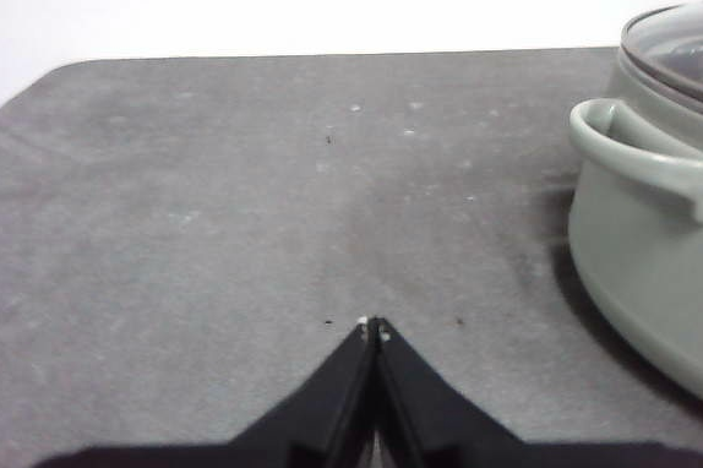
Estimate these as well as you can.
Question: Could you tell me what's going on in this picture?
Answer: A dark gripper reaches in from the bottom edge over a mostly empty grey surface with a few small specks on it. On the right, partly cut off by the frame, is a pale grey-green vessel with a side handle and what looks like a clear lid. The background behind the surface is plain white.

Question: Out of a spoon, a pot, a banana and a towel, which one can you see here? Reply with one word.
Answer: Pot

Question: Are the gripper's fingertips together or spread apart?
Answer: The fingertips are together, meeting at a point.

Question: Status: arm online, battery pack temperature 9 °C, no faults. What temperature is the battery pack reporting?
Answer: It's reporting 9 °C.

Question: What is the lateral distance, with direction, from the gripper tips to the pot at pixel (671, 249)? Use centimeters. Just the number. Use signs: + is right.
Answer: +12.2

